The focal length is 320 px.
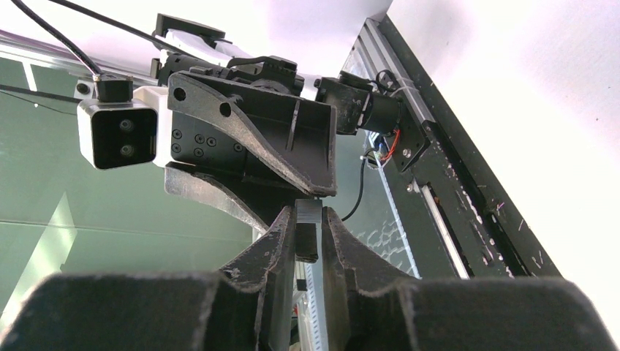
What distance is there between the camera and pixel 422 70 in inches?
19.81

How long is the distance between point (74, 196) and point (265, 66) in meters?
1.252

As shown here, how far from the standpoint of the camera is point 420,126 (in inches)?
18.30

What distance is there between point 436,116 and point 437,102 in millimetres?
21

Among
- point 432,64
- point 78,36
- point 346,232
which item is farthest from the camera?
point 78,36

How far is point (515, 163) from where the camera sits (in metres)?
0.325

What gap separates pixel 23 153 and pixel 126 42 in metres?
0.796

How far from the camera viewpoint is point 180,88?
183 mm

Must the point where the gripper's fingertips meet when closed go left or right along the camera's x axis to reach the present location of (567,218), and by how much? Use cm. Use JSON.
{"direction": "right", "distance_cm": 22.4}

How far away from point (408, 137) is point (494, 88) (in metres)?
0.145

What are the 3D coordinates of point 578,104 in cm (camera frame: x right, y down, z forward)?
(23.7, -6.3, 27.8)

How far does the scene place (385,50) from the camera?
613 millimetres

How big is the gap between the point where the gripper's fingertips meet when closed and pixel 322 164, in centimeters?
2.6

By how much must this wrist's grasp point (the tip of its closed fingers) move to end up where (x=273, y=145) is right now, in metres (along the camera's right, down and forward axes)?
(-0.019, -0.033, 0.016)

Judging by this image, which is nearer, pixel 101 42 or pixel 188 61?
pixel 188 61

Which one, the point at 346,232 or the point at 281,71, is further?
the point at 281,71

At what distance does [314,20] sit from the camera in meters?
0.699

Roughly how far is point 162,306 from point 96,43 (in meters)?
0.887

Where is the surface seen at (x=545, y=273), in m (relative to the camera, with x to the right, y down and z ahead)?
(0.214, 0.090, 0.286)

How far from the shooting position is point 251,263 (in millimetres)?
81

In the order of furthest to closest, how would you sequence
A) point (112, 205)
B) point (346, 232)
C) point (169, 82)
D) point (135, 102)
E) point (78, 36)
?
point (112, 205) > point (78, 36) > point (135, 102) > point (169, 82) > point (346, 232)

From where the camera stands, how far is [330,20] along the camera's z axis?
70.4 centimetres

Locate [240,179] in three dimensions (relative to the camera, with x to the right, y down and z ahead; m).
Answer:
(-0.047, 0.002, 0.206)

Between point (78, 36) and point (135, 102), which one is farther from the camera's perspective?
point (78, 36)

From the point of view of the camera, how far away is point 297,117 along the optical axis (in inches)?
7.47

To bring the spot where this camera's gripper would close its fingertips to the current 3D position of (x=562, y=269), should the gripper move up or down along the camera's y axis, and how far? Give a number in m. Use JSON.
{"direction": "down", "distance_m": 0.064}

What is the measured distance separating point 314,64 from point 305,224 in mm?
708
